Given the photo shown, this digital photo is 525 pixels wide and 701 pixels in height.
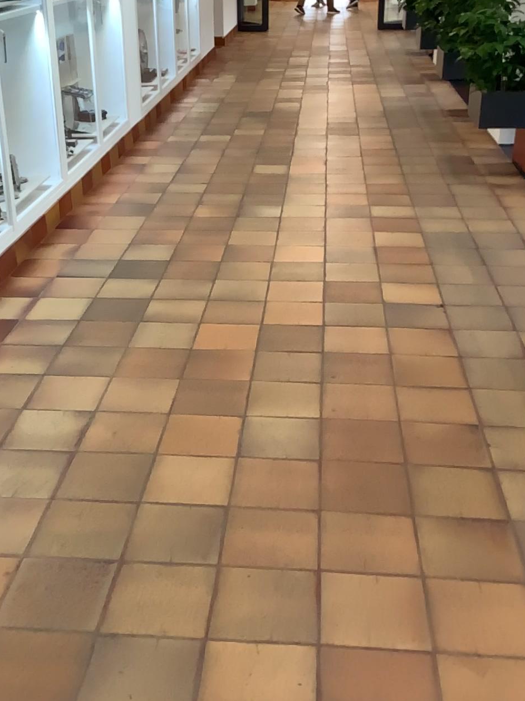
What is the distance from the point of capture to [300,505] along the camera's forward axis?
8.20 feet

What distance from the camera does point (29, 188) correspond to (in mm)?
4345

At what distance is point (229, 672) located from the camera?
1.95 m

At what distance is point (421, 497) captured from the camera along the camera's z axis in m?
2.53

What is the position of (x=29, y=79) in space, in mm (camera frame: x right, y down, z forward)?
(-1128, -1308, 4164)

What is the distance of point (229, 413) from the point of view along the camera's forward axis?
295 centimetres

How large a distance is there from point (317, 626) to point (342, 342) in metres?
1.51

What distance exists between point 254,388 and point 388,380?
18.7 inches

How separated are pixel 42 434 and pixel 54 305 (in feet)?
3.57

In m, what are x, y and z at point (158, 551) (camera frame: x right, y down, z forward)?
(-0.27, 0.52, 2.32)

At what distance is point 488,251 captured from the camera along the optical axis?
4.36m

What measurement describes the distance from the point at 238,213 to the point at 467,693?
3.41 m

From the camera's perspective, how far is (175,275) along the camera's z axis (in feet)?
13.4

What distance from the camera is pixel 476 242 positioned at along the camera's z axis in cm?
447

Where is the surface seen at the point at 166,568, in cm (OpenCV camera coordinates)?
(-24, 55, 227)

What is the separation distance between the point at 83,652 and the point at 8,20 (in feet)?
9.68

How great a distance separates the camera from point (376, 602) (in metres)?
2.15
